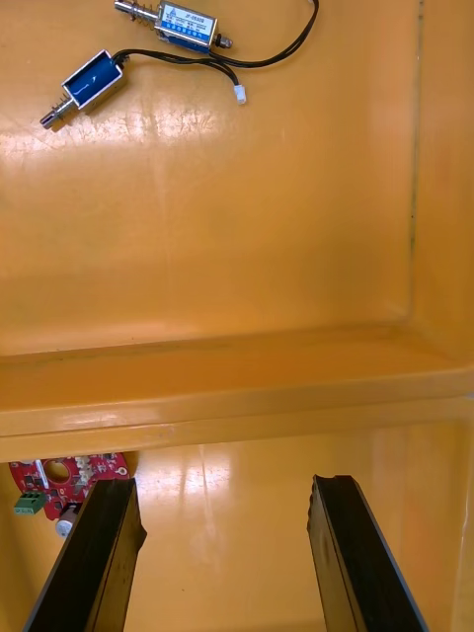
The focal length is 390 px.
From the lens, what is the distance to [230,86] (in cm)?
21.4

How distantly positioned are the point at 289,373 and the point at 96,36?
8.20 inches

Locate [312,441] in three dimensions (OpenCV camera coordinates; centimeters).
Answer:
(6.1, 9.7, 27.8)

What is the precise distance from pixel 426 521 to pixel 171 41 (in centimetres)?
33.7

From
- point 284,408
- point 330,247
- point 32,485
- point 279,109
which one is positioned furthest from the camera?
point 32,485

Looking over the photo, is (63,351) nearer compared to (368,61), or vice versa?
(368,61)

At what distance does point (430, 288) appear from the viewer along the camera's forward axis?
229 mm

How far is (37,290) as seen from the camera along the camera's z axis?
0.797ft

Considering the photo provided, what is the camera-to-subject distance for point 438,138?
207 mm

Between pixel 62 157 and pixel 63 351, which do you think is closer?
pixel 62 157

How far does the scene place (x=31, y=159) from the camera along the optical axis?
222 mm

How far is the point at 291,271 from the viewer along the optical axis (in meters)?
0.243

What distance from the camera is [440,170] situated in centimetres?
20.8

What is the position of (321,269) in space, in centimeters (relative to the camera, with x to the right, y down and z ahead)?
(5.9, -2.3, 24.3)

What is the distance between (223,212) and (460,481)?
208 mm

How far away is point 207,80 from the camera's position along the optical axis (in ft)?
0.700
